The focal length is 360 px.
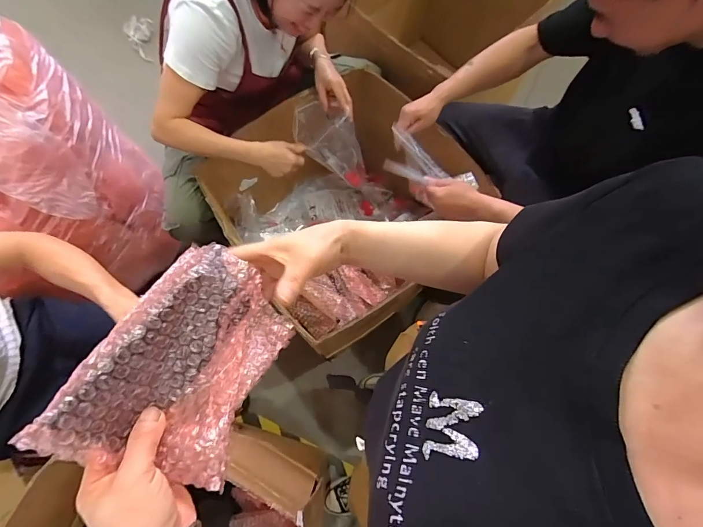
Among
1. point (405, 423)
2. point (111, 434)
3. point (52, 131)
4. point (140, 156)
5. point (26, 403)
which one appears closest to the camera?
point (405, 423)

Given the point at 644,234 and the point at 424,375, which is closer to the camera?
the point at 644,234

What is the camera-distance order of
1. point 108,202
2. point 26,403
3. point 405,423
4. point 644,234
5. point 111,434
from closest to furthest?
1. point 644,234
2. point 405,423
3. point 111,434
4. point 26,403
5. point 108,202

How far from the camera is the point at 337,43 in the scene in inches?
41.68

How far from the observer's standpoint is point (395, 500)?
0.702ft

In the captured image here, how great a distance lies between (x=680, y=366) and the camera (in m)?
0.17

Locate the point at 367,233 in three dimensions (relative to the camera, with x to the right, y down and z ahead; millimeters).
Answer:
(17, -33, 393)

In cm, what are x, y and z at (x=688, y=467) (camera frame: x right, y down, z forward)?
(13.7, 8.3, 14.7)

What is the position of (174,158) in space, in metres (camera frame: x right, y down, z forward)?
(-0.470, -0.278, 0.959)

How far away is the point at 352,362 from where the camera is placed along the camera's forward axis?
4.066ft

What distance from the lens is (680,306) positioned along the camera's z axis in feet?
0.59

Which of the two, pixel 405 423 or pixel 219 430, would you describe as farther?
pixel 219 430

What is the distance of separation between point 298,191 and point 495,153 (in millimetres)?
684

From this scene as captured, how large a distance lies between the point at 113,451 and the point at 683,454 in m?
0.34

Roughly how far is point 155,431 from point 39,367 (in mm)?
724

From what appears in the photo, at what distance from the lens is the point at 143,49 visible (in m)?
1.70

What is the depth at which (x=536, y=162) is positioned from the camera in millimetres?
916

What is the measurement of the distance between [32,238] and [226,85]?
54.6 cm

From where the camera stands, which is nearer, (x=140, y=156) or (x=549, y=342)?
(x=549, y=342)

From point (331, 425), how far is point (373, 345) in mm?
293

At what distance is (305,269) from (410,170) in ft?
1.68

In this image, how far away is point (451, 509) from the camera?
19.5 cm

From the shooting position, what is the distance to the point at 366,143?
46.40 inches
